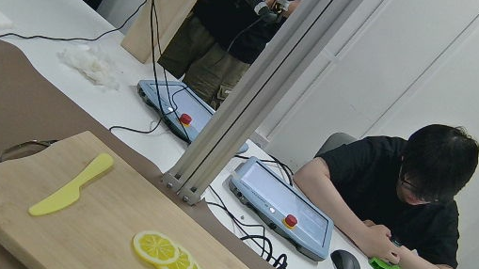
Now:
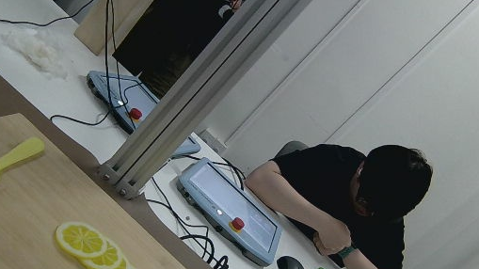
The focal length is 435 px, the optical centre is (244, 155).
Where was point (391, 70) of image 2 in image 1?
[435, 52]
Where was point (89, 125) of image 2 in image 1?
[144, 133]
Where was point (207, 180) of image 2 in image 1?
[258, 178]
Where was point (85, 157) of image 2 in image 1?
[149, 168]
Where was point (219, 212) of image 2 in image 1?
[272, 210]
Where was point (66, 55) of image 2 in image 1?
[116, 67]
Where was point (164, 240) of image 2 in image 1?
[227, 242]
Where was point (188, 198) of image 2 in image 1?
[241, 198]
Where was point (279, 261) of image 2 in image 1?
[332, 254]
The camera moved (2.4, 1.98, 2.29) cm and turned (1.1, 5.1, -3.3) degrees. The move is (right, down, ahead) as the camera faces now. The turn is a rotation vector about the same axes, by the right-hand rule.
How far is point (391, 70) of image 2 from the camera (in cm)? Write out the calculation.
Match in image 1: (435, 52)
Lens distortion: small
With the camera's turn undone = (435, 52) rotated by (-1.1, -5.1, 3.3) degrees = (395, 74)
Disparity in x = 395 - 391 = 4 px, too small to triangulate
Depth ~ 237.8 cm
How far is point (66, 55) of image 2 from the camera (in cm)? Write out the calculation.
Match in image 1: (116, 67)
Lens distortion: small
With the camera's turn undone = (116, 67) rotated by (-1.1, -5.1, 3.3) degrees = (79, 65)
Disparity in x = 79 - 66 = 13 px
Pixels from centre = 79 - 244 = -165 px
Depth = (focal length * move right - pixels from centre * move ahead) / disparity = (435 * 2.4 - (-165) * 2.29) / 13 = (1044 - (-377.85)) / 13 = 1421.85 / 13 = 109.4 cm
